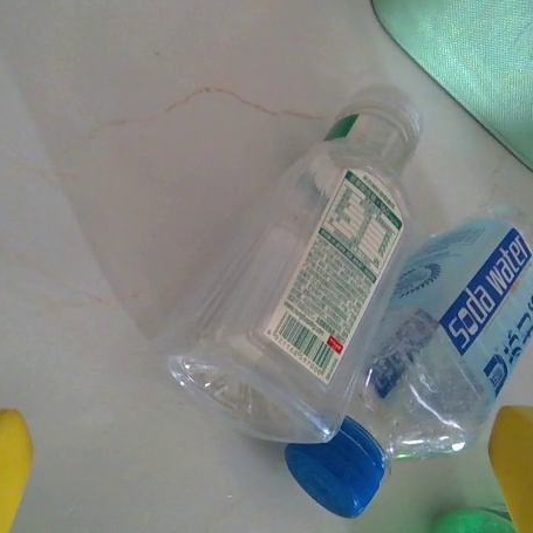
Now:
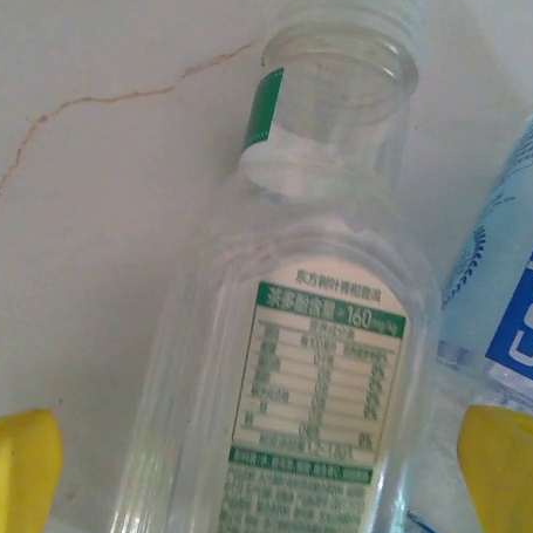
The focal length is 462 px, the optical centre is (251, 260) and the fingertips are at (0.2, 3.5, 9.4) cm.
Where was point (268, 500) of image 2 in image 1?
[331, 260]
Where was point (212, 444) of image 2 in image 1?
[313, 221]
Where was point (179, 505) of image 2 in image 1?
[292, 238]
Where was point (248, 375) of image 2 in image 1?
[335, 202]
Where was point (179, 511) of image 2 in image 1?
[291, 240]
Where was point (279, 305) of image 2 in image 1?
[354, 183]
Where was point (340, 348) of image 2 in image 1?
[374, 216]
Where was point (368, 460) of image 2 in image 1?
[376, 272]
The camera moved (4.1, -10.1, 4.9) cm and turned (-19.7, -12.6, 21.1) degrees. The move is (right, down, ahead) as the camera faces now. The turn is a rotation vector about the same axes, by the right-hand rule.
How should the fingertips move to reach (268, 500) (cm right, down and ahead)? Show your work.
Same point in image 1: (331, 260)
Lens distortion: small
Without the rotation = (331, 260) rotated by (19.7, 12.6, -21.1) degrees = (413, 37)
Parallax in y = 37 - 500 = -463 px
Pixels from centre = 37 - 260 = -223 px
Depth = (focal length * move down - pixels from centre * move ahead) / parallax = (462 * (-10.1) - (-223) * 4.9) / (-463) = (-4666.2 - (-1092.7)) / (-463) = -3573.5 / (-463) = 7.7 cm
Right of the camera = (x - centre x) * depth / focal length = (268 - 251) * 7.7 / 462 = 0.3 cm
Down from the camera = (y - centre y) * depth / focal length = (500 - 260) * 7.7 / 462 = 4.0 cm
Offset = (right, down, depth) - fingertips = (0.3, 4.0, 7.7) - (0.2, 3.5, 9.4) = (0.1, 0.5, -1.7) cm
Between the fingers? yes
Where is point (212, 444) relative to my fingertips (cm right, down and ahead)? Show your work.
Same point in image 1: (313, 221)
Lens distortion: small
Without the rotation = (313, 221) rotated by (19.7, 12.6, -21.1) degrees = (378, 0)
Parallax in y = 0 - 444 = -444 px
Pixels from centre = 0 - 260 = -260 px
Depth = (focal length * move down - pixels from centre * move ahead) / parallax = (462 * (-10.1) - (-260) * 4.9) / (-444) = (-4666.2 - (-1274)) / (-444) = -3392.2 / (-444) = 7.6 cm
Right of the camera = (x - centre x) * depth / focal length = (212 - 251) * 7.6 / 462 = -0.6 cm
Down from the camera = (y - centre y) * depth / focal length = (444 - 260) * 7.6 / 462 = 3.0 cm
Offset = (right, down, depth) - fingertips = (-0.6, 3.0, 7.6) - (0.2, 3.5, 9.4) = (-0.8, -0.5, -1.8) cm
Between the fingers? maybe
